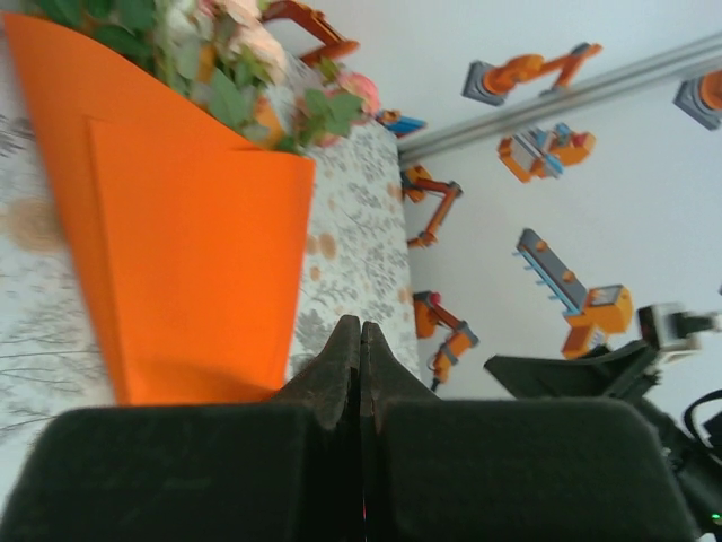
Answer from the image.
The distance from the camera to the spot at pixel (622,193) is 73 centimetres.
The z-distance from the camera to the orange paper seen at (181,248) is 37 centimetres.
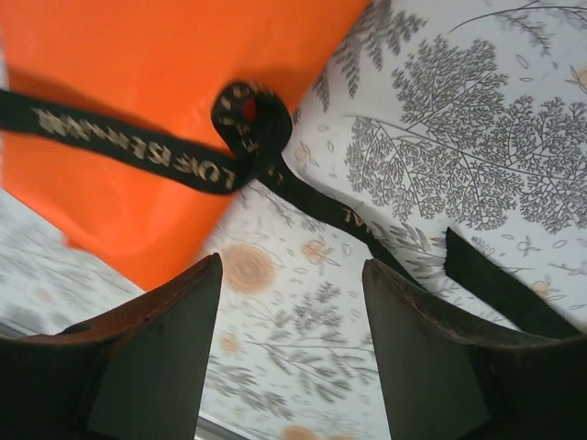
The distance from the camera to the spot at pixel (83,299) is 30 centimetres.
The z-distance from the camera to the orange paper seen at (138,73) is 20 centimetres.
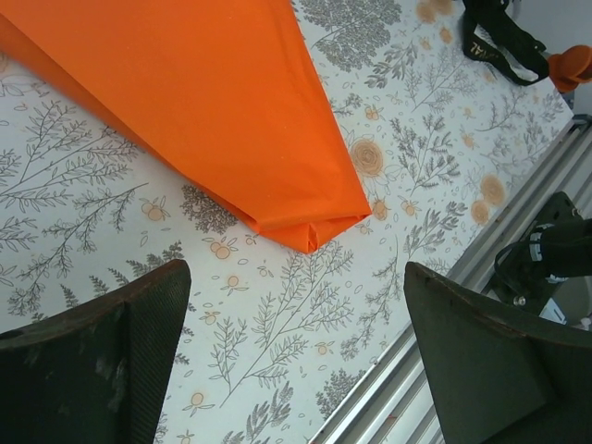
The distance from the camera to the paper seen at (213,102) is 28 centimetres.
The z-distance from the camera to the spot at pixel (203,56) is 28 centimetres.
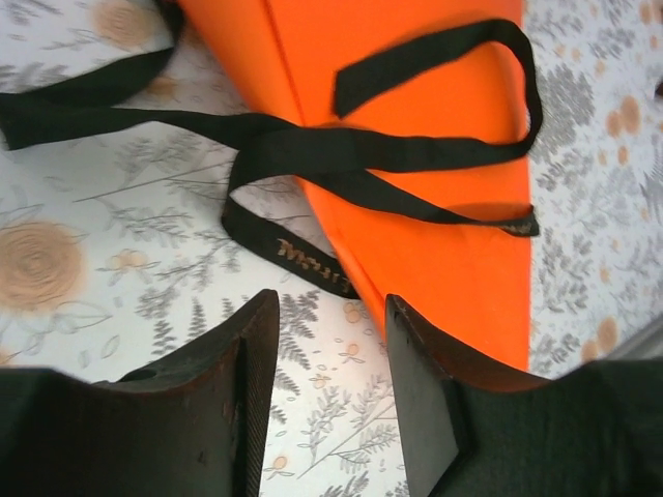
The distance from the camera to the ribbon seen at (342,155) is 23 centimetres.
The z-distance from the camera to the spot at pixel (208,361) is 8 centimetres.
